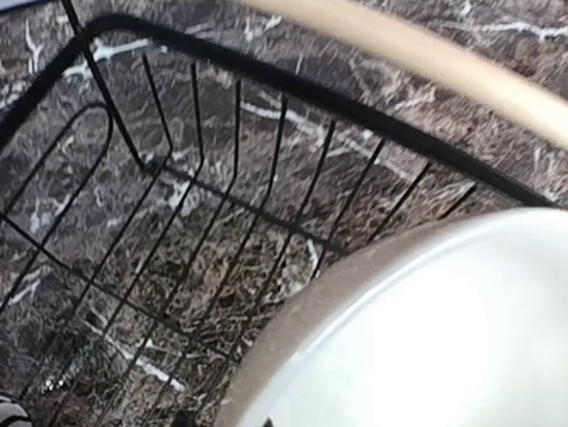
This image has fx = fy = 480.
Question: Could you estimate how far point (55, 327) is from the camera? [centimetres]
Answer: 31.0 centimetres.

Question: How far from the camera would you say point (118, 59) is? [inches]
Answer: 15.5 inches.

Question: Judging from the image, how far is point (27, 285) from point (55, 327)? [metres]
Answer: 0.039 metres.

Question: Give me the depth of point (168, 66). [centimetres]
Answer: 39.7 centimetres.

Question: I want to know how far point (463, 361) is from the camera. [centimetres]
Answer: 12.5 centimetres.

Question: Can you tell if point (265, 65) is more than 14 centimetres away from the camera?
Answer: Yes.

